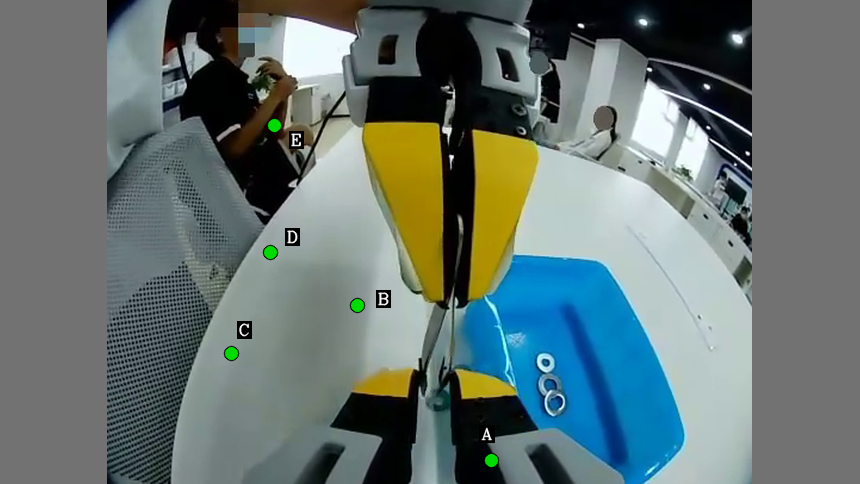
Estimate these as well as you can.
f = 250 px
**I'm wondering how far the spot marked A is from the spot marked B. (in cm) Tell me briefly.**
approx 15.8 cm

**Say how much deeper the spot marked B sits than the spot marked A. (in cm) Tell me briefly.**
The spot marked B sits 14.1 cm further back.

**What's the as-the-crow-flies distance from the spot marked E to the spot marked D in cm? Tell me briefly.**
Straight line: 80.8 cm.

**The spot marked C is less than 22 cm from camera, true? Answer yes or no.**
yes

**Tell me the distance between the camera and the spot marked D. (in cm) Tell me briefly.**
I'd say 21.6 cm.

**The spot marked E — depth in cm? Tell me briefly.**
Close to 74.0 cm.

